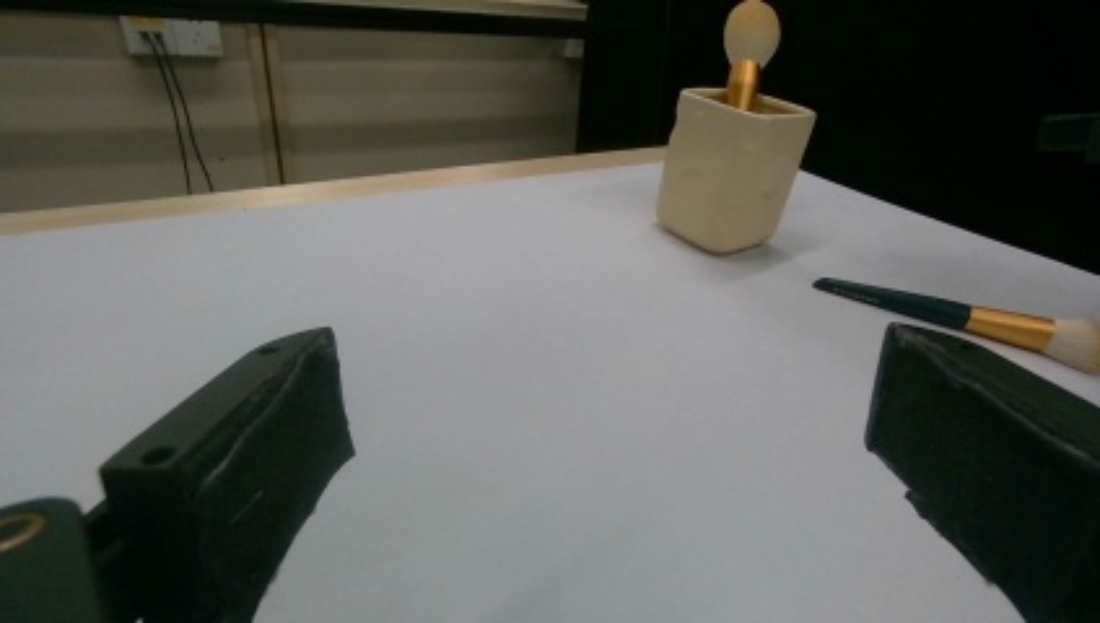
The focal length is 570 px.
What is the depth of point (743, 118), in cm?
38.3
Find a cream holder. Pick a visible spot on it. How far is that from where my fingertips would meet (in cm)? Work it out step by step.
Where the fingertips would meet: pixel (598, 349), depth ≈ 11.4 cm
Cream holder: pixel (735, 151), depth ≈ 39.4 cm
Forward = object depth − fingertip depth = 39.4 − 11.4 = 28.0 cm
Right of the fingertips ≈ 12.0 cm
Down from the fingertips ≈ -12.0 cm
Total distance = √(forward² + right² + down²) = √(28.0² + 12.0² + (-12.0)²) = 32.7 cm
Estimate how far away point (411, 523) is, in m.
0.206
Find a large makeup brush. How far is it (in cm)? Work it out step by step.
Pixel: (745, 55)
Edges: (727, 55), (771, 55)
Size in pixels = 771 − 727 = 44 px
Actual size ≈ 3.4 cm
Distance = focal length × actual size / size in pixels = 570 × 3.4 / 44 = 44.0 cm
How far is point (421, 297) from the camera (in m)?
0.339
